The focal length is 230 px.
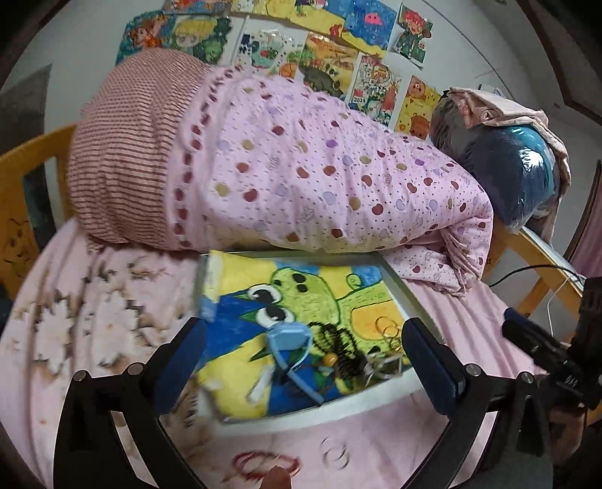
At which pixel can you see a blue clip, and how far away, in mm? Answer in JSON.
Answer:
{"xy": [288, 338], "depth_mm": 256}

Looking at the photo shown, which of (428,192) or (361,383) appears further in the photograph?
(428,192)

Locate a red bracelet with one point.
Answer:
(263, 463)

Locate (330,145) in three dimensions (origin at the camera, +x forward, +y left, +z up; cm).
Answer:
(33.4, -4.4, 16.9)

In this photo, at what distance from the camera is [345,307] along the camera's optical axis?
1.207 ft

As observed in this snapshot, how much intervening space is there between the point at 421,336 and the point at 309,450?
0.656ft

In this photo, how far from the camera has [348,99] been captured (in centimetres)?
88.2

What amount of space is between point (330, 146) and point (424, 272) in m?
0.336

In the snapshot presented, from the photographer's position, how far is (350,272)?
0.434m

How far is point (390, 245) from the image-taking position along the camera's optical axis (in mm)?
384

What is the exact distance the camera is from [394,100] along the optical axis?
3.032 feet

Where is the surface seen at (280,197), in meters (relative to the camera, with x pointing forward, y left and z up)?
(0.299, 0.029, 0.074)

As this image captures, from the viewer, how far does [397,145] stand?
0.400m

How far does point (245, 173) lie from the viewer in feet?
0.972

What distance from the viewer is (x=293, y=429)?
7.80 inches

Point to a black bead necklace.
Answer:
(341, 348)

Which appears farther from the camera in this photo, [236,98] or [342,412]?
[236,98]

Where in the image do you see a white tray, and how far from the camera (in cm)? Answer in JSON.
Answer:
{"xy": [376, 400], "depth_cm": 24.5}

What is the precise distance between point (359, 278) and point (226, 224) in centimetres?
26.5

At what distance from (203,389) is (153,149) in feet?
1.042

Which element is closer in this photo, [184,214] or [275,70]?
[184,214]
